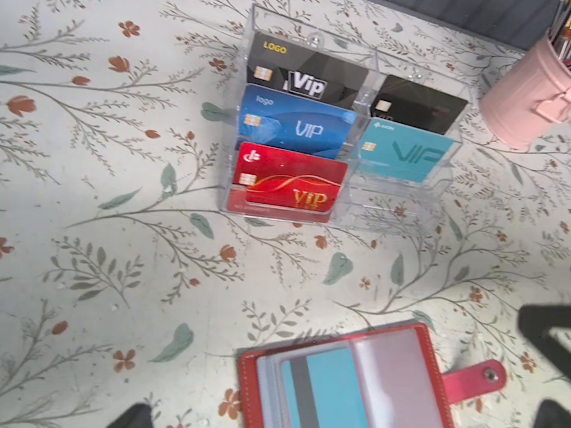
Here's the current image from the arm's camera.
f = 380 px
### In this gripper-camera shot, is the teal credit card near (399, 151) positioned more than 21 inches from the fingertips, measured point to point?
no

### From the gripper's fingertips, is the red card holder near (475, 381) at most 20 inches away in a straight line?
yes

